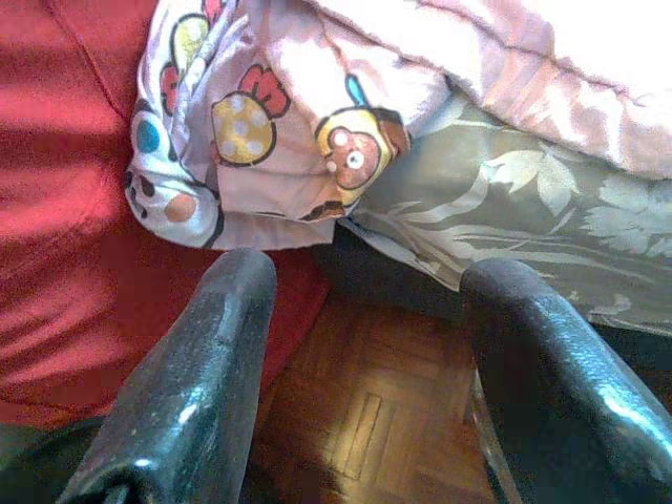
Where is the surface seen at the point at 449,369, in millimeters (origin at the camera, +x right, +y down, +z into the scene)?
(187, 191, 682)

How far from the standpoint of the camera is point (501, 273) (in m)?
0.090

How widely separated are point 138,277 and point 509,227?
0.376 metres

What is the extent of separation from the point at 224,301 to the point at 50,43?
342 mm

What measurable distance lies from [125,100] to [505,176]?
35.0cm

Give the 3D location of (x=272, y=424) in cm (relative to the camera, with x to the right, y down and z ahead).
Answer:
(-10.2, 28.9, 70.5)

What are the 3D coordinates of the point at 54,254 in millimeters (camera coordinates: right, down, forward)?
(-234, 3, 354)

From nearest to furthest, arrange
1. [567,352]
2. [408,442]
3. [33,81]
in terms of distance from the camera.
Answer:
[567,352] → [33,81] → [408,442]

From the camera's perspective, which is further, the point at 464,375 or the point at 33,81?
the point at 464,375

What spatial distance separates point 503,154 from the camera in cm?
35.3

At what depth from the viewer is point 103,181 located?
0.388m

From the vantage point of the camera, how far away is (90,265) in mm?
394

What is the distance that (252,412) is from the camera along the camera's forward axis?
3.14 inches

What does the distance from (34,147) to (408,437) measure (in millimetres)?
598

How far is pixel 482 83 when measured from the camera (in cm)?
34.1

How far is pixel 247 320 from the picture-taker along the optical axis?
2.84 inches

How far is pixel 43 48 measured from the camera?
30.5cm

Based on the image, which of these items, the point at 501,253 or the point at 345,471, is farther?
the point at 345,471

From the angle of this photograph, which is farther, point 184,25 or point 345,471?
point 345,471

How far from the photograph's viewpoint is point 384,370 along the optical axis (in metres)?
0.705

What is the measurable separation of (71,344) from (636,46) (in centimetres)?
54.7

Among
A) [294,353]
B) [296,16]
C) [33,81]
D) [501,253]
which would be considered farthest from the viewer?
[294,353]

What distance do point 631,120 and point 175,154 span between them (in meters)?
0.373
